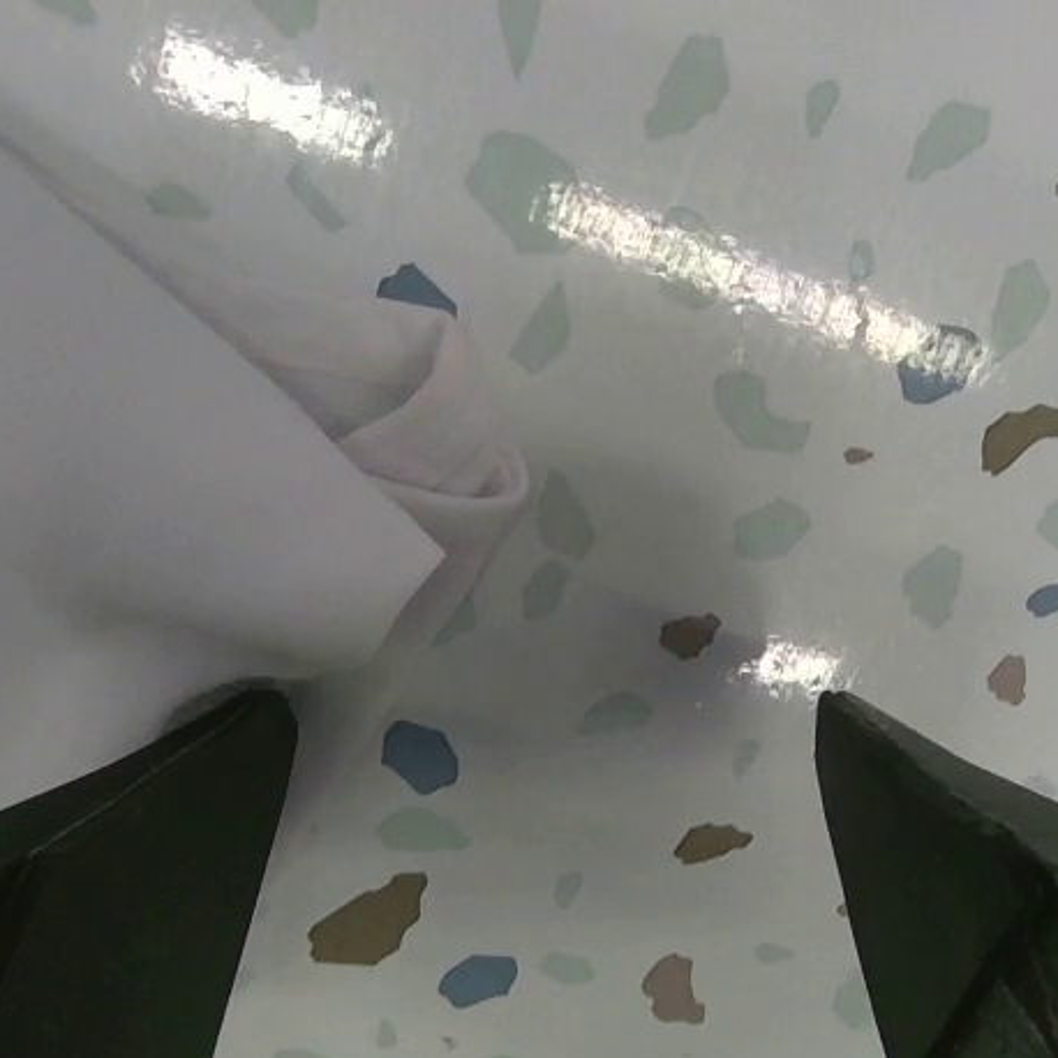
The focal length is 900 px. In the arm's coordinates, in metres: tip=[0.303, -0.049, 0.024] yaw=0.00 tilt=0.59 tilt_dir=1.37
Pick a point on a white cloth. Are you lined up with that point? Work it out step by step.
White cloth: pixel (105, 530)
Where the gripper would land: (542, 679)
Offset right in the image ≈ -0.062 m
Offset up in the image ≈ 0.034 m
Image right, in the arm's axes = (cos(yaw), sin(yaw)) = (cos(0.00), sin(0.00)) = (1.000, 0.000)
Image up, in the arm's axes = (-sin(yaw), cos(yaw)) = (0.000, 1.000)
Move = offset right * image right + offset up * image up = -0.062 * (1.000, 0.000) + 0.034 * (0.000, 1.000) = (-0.062, 0.034) m
Target = tip + move = (0.303, -0.049) + (-0.062, 0.034) = (0.241, -0.015) m
Distance to move = sqrt((-0.062)^2 + 0.034^2) = 0.071 m
Lined up (within 0.02 m)? 0.071 >= 0.02, so no
